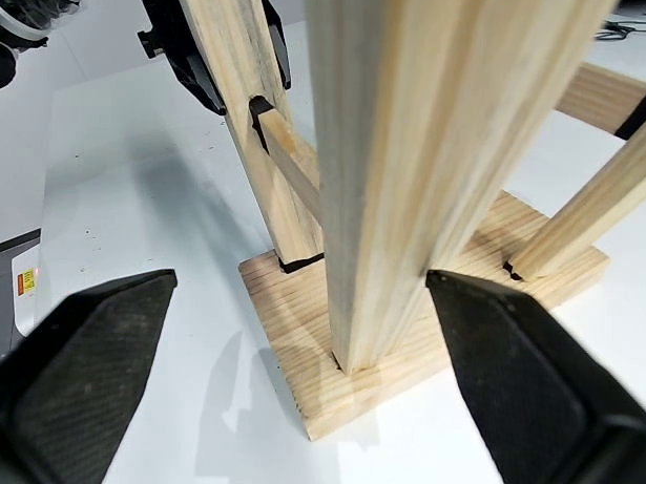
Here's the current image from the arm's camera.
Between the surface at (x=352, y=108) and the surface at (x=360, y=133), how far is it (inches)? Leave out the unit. 0.2
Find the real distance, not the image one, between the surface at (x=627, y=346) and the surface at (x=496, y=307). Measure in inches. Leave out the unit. 8.0
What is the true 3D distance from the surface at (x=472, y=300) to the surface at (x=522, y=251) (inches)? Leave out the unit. 6.5
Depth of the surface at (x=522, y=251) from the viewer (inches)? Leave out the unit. 8.3
